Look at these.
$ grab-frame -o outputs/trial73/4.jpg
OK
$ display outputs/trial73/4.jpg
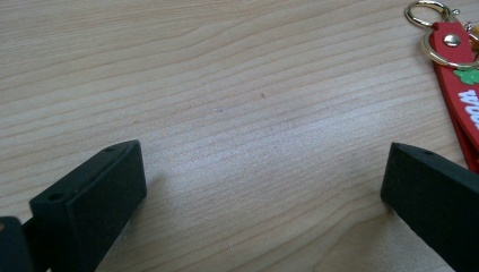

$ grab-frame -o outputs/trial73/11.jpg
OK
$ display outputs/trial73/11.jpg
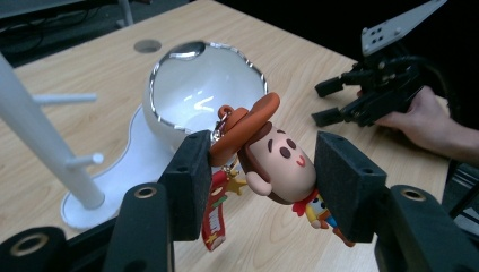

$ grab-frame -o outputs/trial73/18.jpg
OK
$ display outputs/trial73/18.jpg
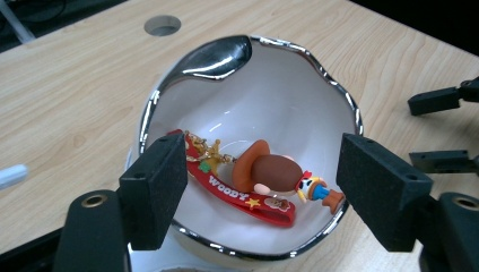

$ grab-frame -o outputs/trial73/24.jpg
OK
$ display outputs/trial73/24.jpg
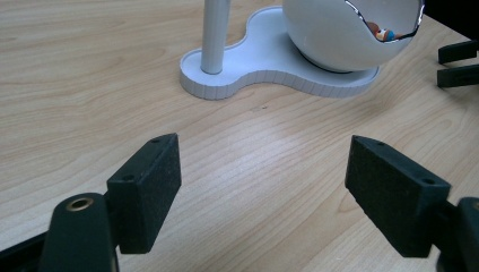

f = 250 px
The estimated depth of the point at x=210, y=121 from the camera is 209 millimeters.
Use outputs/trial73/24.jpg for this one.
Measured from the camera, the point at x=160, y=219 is 78 millimeters away.
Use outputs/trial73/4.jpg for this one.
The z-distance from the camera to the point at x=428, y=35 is 130 millimeters.
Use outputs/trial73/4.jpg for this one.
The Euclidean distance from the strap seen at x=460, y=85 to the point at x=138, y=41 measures 163 millimeters.
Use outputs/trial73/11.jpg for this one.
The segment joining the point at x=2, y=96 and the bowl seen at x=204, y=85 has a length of 206 millimeters.
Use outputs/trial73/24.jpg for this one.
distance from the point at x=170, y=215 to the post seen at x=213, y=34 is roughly 141 millimeters
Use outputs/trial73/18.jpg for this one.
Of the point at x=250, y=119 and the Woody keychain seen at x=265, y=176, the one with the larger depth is the point at x=250, y=119.
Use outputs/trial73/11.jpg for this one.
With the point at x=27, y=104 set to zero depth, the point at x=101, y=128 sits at 174 millimeters.
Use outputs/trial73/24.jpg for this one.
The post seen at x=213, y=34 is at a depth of 198 millimeters.
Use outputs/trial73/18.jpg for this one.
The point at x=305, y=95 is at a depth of 176 millimeters.
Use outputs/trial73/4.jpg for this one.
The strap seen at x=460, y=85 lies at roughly 116 millimeters from the camera.
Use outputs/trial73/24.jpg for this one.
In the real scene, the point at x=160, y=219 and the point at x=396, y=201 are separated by 72 millimeters, point to point.
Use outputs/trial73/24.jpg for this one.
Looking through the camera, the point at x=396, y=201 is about 72 millimeters away.
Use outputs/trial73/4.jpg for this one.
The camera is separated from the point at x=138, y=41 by 133 millimeters.
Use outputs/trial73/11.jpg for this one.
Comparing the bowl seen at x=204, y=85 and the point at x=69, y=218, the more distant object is the bowl seen at x=204, y=85.
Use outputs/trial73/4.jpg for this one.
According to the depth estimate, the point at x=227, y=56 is 129 millimeters from the camera.
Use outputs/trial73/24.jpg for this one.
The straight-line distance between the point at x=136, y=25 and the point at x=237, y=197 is 226 millimeters.
